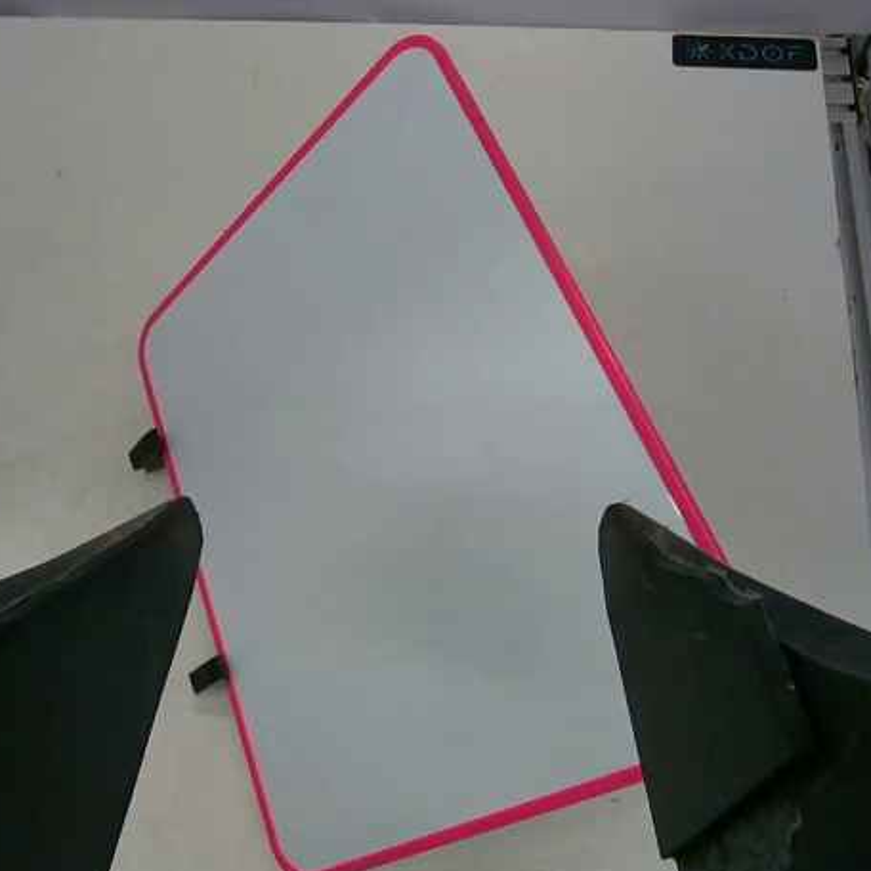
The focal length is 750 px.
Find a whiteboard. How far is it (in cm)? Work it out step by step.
Position in the image: (403, 424)
Opposite edges: (314, 134), (532, 814)
Span in pixels = sqrt((532 - 314)**2 + (814 - 134)**2) = 714 px
Physical span ~ 34.9 cm
Depth = focal length * physical span / span in pixels = 750 * 34.9 / 714 = 36.7 cm
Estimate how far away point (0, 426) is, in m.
0.513
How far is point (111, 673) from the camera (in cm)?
11.2
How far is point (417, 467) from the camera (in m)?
0.347
